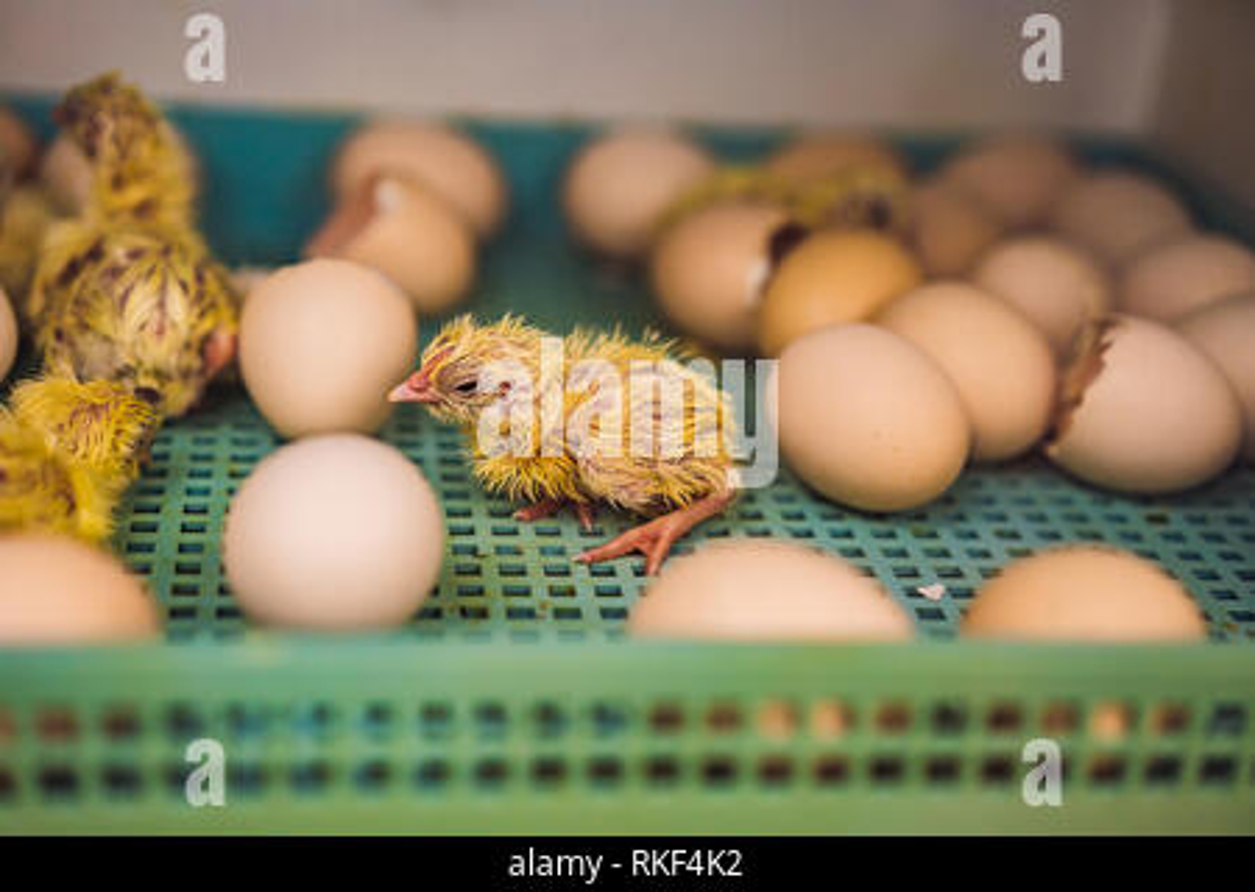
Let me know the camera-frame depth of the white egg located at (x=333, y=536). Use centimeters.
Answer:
43.4 centimeters
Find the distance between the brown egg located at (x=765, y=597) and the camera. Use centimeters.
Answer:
43.0 centimeters
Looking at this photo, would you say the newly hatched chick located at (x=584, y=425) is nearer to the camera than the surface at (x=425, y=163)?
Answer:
Yes
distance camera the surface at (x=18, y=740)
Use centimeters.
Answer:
39.9 centimeters
